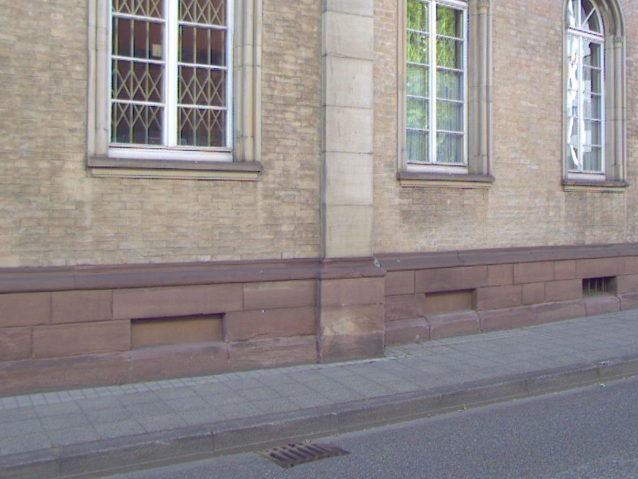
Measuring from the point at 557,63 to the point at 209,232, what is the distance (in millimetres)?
5590

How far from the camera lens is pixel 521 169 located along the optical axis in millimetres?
9146

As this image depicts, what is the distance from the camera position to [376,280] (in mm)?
7440

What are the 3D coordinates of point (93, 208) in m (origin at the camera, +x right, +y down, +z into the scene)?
(-1.87, -0.25, 6.02)

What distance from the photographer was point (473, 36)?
28.2ft

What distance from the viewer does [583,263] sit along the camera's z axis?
32.5 feet

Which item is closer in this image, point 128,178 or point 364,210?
point 128,178

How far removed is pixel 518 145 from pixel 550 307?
2061mm

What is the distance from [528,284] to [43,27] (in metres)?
6.36

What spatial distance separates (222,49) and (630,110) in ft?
22.5

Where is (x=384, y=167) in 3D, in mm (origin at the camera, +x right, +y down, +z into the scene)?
(707, -743, 7736)

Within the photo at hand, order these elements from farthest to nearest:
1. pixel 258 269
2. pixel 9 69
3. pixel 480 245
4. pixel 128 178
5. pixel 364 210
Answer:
pixel 480 245
pixel 364 210
pixel 258 269
pixel 128 178
pixel 9 69

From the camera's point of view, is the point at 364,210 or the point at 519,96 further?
the point at 519,96

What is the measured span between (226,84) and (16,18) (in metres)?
1.87

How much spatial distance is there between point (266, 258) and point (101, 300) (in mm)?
1537

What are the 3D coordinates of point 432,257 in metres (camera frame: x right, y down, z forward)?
(1.28, 0.19, 8.14)

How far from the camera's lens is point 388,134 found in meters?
7.75

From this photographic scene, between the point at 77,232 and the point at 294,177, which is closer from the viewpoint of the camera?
the point at 77,232

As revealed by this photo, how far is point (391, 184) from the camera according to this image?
7829 mm

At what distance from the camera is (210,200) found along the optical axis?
6.47m

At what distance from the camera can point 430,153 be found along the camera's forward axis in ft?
27.7

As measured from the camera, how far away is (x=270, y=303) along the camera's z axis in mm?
6708

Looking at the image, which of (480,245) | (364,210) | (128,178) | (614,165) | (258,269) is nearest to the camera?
(128,178)
